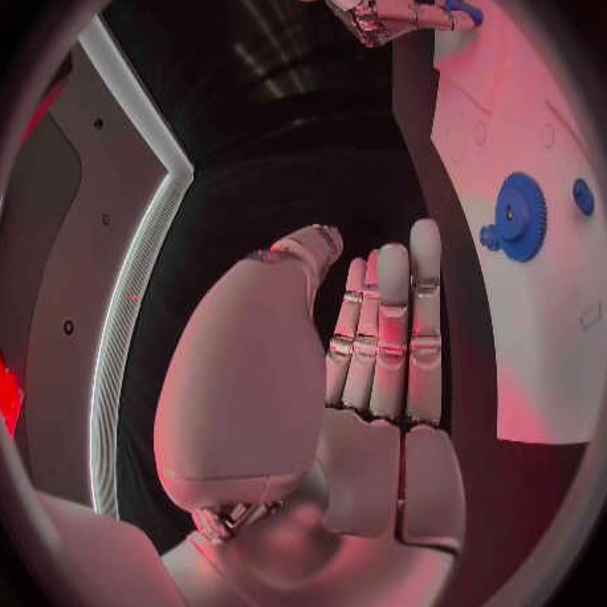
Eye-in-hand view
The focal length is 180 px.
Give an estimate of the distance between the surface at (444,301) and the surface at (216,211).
41.4 inches
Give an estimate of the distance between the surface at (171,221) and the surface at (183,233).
11.3 inches
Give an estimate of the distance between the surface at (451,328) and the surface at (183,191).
65.6 inches
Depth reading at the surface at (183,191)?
44.3 inches
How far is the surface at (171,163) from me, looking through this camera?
40.7 inches
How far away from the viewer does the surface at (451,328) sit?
9.3 inches
